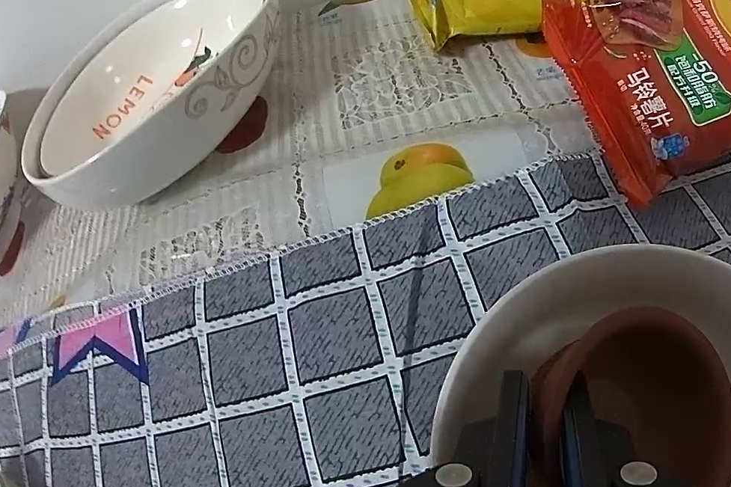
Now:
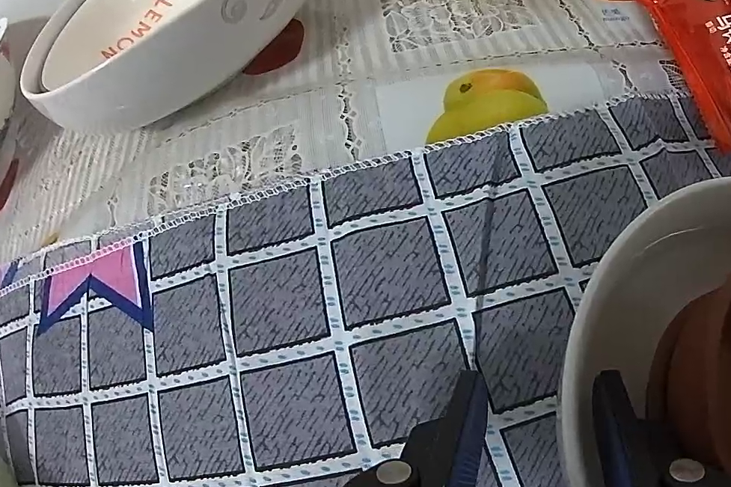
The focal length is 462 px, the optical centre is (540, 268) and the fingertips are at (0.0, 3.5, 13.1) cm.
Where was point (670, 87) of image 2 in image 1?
[593, 145]
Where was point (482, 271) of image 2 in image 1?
[410, 334]
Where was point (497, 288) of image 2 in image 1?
[423, 348]
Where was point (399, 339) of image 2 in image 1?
[342, 392]
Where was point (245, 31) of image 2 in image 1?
[209, 121]
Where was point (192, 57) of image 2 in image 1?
[168, 145]
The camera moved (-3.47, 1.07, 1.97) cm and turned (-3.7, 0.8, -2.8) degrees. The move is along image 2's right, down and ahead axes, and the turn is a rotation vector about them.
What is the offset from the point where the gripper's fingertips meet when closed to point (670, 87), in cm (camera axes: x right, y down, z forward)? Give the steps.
In image 1: (593, 145)
Lens distortion: too large to triangulate
Depth by eye ≈ 20.1 cm
Right of the camera ≈ 6.2 cm
Down from the camera ≈ -8.6 cm
Offset = (right, down, depth) - fingertips = (6.2, -8.6, 20.1) - (0.0, 3.5, 13.1) = (6.2, -12.1, 7.0) cm
Between the fingers? no
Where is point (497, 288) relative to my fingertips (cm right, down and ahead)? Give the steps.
In image 1: (423, 348)
Lens distortion: small
With the camera's turn undone = (423, 348) rotated by (3.7, -0.8, 2.8) degrees = (414, 312)
Shift in x = 414 - 497 = -83 px
Pixels from centre = 414 - 540 = -126 px
Depth = (focal length * move right - pixels from centre * move ahead) / shift = (462 * (-3.47) - (-126) * 1.97) / (-83) = (-1603.14 - (-248.22)) / (-83) = -1354.92 / (-83) = 16.3 cm
Right of the camera = (x - centre x) * depth / focal length = (497 - 540) * 16.3 / 462 = -1.5 cm
Down from the camera = (y - centre y) * depth / focal length = (288 - 268) * 16.3 / 462 = 0.7 cm
Offset = (right, down, depth) - fingertips = (-1.5, 0.7, 16.3) - (0.0, 3.5, 13.1) = (-1.5, -2.8, 3.2) cm
Between the fingers? no
